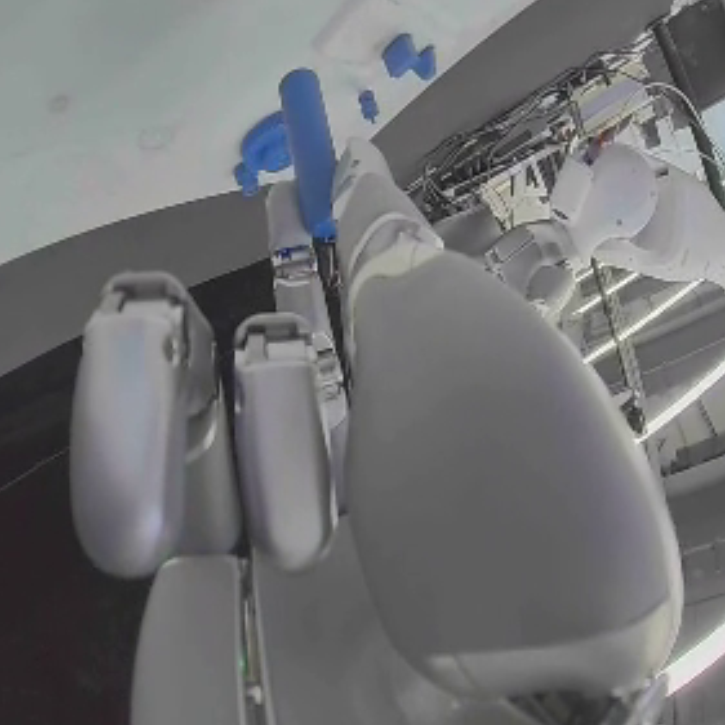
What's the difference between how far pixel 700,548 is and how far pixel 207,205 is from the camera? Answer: around 137.6 cm
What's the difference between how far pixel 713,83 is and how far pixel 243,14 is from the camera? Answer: around 48.6 cm
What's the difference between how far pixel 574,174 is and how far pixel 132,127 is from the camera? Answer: around 11.5 cm
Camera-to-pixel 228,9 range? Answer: around 12.3 cm
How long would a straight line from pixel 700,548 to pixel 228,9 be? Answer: around 323.7 cm
